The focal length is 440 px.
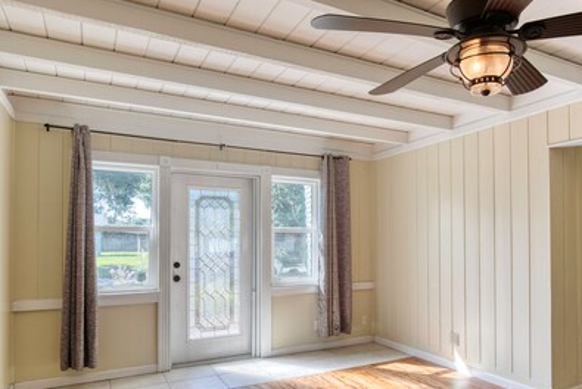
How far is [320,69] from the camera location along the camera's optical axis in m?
2.88

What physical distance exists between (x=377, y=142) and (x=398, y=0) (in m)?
3.02

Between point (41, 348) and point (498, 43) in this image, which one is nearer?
point (498, 43)

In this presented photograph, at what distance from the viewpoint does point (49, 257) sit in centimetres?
411

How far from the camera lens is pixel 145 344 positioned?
14.3ft

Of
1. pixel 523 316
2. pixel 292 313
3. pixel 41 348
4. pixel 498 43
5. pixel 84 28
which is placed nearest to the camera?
pixel 498 43

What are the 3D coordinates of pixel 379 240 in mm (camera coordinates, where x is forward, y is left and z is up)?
(5358, -1118, -588)

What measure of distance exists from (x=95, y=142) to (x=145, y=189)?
0.59 meters

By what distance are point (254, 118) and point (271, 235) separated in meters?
1.41

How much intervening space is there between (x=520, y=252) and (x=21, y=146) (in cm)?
433

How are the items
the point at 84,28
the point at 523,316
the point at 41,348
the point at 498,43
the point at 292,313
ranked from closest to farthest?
the point at 498,43 < the point at 84,28 < the point at 523,316 < the point at 41,348 < the point at 292,313

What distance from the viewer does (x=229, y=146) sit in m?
4.82

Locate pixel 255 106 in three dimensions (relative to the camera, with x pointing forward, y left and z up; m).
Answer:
(4.12, 0.29, 0.77)

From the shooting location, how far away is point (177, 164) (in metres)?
4.58

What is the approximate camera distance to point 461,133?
4.16 m

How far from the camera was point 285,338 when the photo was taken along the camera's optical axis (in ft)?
16.2

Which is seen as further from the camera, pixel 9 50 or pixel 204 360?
pixel 204 360

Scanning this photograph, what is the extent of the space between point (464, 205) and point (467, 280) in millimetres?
730

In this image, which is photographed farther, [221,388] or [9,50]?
[221,388]

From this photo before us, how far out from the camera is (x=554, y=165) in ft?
10.8

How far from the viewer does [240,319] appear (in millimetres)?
4847

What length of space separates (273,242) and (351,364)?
5.27 feet

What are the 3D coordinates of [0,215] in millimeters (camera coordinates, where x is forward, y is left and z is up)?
(3562, 2117, -182)
